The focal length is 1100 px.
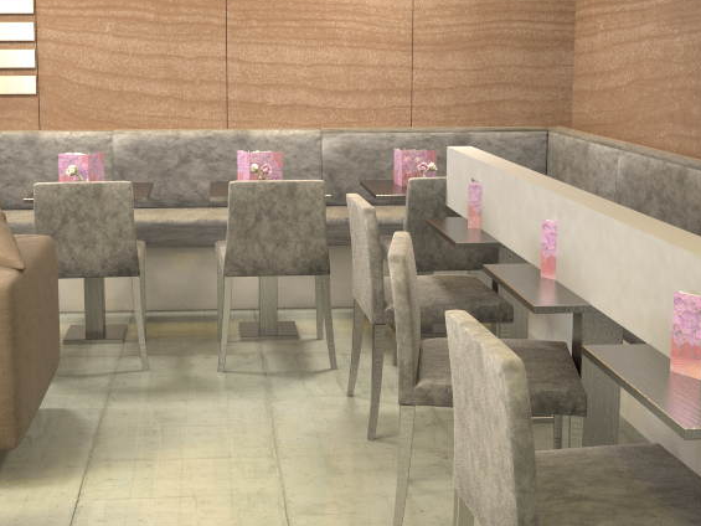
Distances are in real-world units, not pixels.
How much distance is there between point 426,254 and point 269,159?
0.88 metres

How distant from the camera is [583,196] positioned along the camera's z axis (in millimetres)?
2912

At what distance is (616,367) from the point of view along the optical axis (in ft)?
7.21

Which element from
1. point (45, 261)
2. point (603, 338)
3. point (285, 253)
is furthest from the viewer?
point (285, 253)

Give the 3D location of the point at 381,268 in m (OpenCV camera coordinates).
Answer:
(0.10, 0.02, 3.57)

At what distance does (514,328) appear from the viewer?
3.84 metres

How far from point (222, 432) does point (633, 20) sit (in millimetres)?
2709

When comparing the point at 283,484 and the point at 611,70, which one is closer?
the point at 283,484

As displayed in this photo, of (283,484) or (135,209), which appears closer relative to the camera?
(283,484)

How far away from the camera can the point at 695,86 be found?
4.38 m

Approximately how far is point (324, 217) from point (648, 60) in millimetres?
1664

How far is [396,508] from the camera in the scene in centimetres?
284

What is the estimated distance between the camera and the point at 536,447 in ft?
11.8

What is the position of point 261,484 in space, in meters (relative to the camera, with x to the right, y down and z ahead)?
(-0.26, 0.65, 3.26)

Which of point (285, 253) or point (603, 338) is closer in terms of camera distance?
point (603, 338)

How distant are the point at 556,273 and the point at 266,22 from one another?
3.03 m

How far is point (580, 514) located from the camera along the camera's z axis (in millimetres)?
1994

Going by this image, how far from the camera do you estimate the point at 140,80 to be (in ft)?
18.2

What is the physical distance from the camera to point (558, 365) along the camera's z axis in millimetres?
2904

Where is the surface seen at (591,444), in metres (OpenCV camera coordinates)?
(0.64, 0.48, 3.02)

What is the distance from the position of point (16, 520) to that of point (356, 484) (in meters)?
0.97

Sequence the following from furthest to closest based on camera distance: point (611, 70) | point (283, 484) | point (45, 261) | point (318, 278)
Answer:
point (611, 70), point (318, 278), point (45, 261), point (283, 484)

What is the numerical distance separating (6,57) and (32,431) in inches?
97.4
